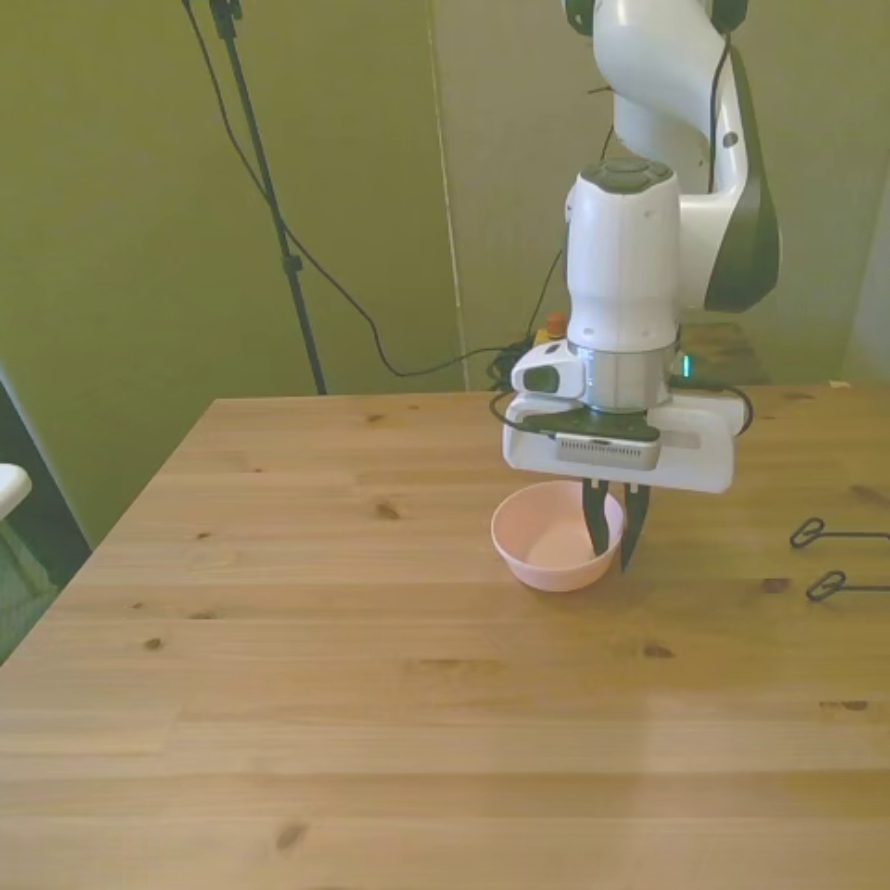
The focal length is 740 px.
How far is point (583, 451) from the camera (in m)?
0.63
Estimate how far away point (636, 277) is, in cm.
53.0
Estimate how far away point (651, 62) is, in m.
0.66
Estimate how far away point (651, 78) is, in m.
0.67
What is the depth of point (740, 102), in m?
0.64
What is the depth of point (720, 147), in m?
0.64
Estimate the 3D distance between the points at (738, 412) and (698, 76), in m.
0.31
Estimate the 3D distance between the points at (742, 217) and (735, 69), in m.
0.16
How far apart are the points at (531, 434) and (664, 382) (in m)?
0.13
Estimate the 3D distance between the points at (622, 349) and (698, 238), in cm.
11.8
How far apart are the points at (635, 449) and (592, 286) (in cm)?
14.5
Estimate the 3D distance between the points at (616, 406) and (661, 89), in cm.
32.2
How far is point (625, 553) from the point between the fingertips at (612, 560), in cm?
2.5
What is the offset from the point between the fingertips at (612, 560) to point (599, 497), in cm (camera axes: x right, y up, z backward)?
-1.5, 6.1, 3.6
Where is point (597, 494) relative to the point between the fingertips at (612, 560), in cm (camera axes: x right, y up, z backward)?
-1.7, 6.4, 3.7
